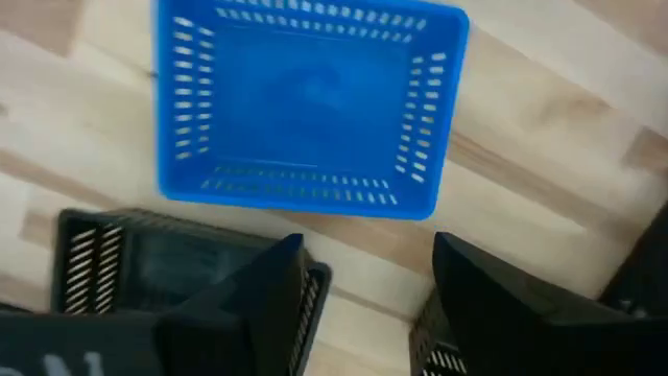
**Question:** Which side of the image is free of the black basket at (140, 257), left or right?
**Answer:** right

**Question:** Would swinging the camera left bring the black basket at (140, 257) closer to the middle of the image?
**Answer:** yes

